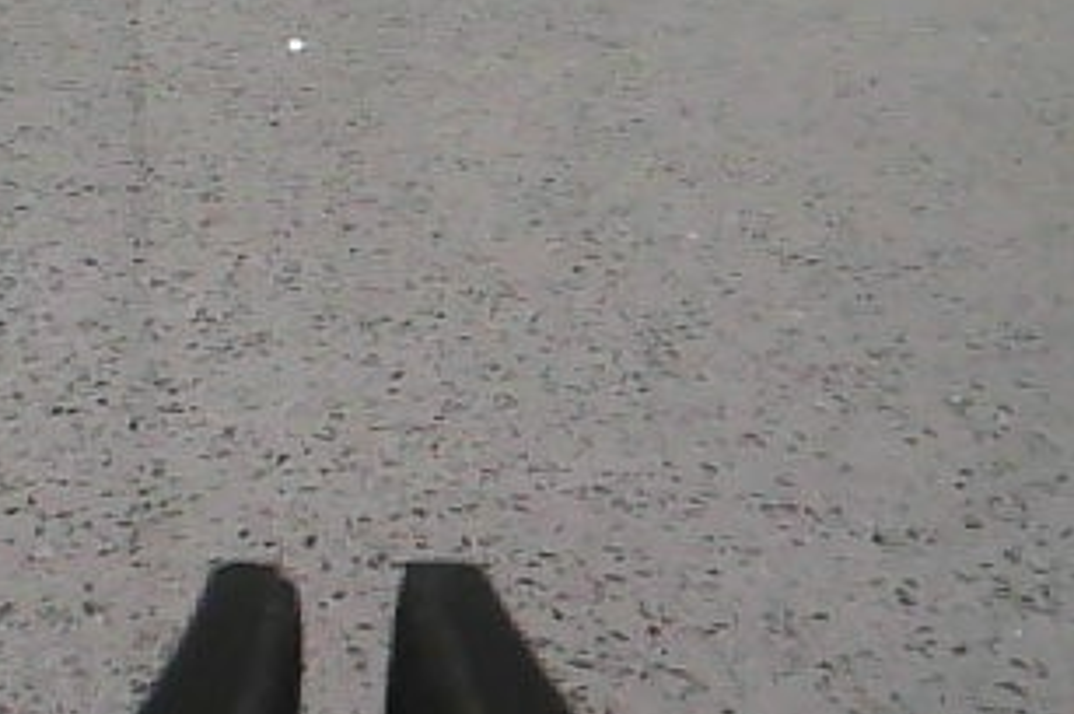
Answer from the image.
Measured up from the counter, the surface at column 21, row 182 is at 0.0 cm.
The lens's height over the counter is 15.8 cm.
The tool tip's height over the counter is 7.9 cm.
